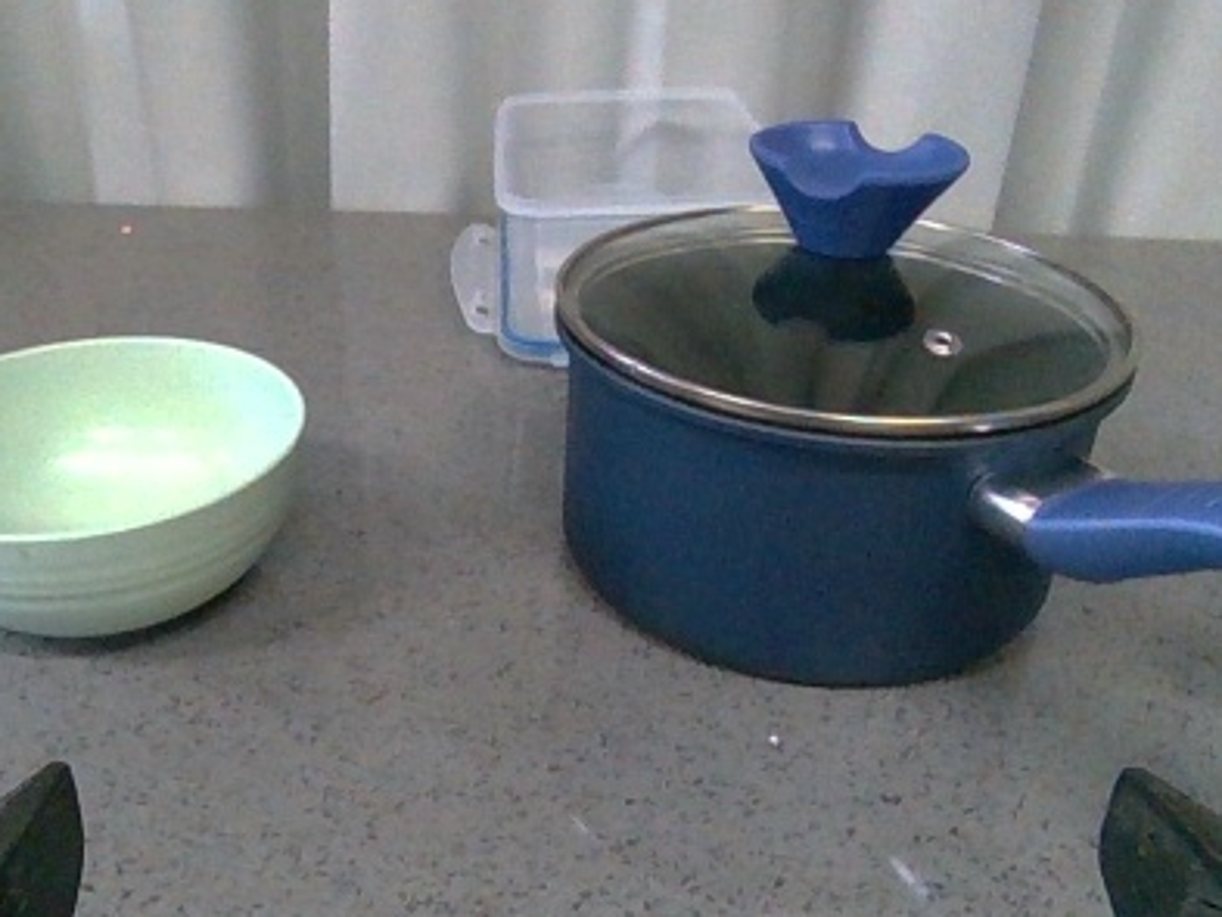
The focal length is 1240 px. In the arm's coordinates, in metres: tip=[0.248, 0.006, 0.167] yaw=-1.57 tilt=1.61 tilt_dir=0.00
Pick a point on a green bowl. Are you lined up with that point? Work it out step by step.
Green bowl: pixel (85, 477)
Going straight down, the gripper lands: below the picture
Gap right in the picture ≈ -0.144 m
Gap up in the picture ≈ 0.307 m
Picture right, in the arm's axes = (cos(yaw), sin(yaw)) = (cos(-1.57), sin(-1.57)) = (0.001, -1.000)
Picture up, in the arm's axes = (-sin(yaw), cos(yaw)) = (1.000, 0.001)
Move = gap right × picture right + gap up × picture up = -0.144 × (0.001, -1.000) + 0.307 × (1.000, 0.001) = (0.307, 0.144) m
Target = tip + move = (0.248, 0.006) + (0.307, 0.144) = (0.555, 0.150) m
Distance to move = √(0.307² + 0.144²) = 0.339 m
Lined up (within 0.02 m)? 0.339 ≥ 0.02, so no
